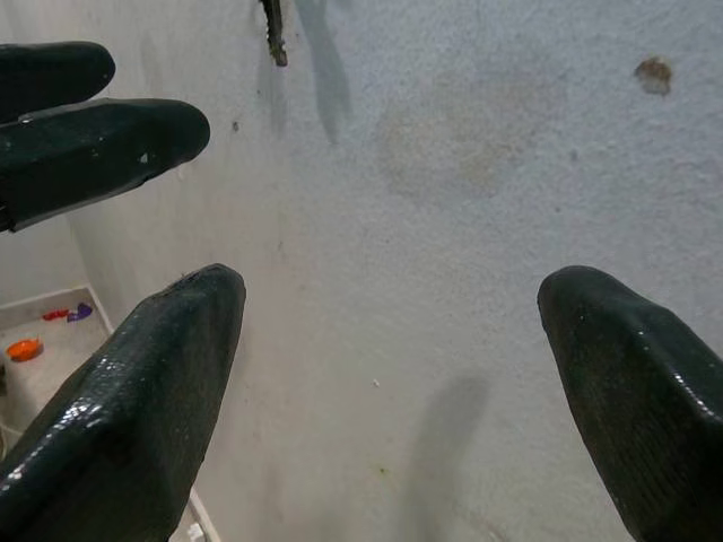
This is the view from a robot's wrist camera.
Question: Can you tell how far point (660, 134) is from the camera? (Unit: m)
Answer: 0.113 meters.

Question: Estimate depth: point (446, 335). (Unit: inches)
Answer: 7.5 inches.

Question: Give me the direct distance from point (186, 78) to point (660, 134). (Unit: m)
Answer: 0.333 meters.

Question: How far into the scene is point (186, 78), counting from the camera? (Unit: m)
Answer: 0.347 meters.

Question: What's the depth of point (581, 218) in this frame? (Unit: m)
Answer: 0.134 meters.

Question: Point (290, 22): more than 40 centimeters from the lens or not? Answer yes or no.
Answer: No.

